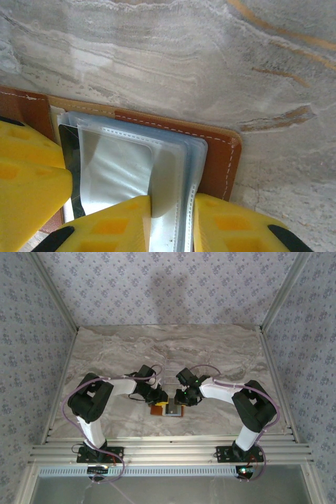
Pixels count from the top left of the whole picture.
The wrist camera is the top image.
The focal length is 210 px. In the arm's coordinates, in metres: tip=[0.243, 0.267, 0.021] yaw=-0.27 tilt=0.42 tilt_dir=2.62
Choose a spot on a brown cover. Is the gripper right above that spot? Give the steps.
Brown cover: pixel (223, 157)
Where the gripper would land: (170, 203)
Error right in the image ≈ 0.021 m
Error up in the image ≈ 0.024 m
Image right, in the arm's axes = (cos(yaw), sin(yaw)) = (cos(-0.27), sin(-0.27)) = (0.964, -0.267)
Image up, in the arm's axes = (-sin(yaw), cos(yaw)) = (0.267, 0.964)
Move = error right * image right + error up * image up = 0.021 * (0.964, -0.267) + 0.024 * (0.267, 0.964) = (0.027, 0.018) m
New position = tip + move = (0.243, 0.267) + (0.027, 0.018) = (0.270, 0.285) m
Distance to move = sqrt(0.027^2 + 0.018^2) = 0.032 m
Lined up (within 0.02 m)? 0.032 >= 0.02, so no
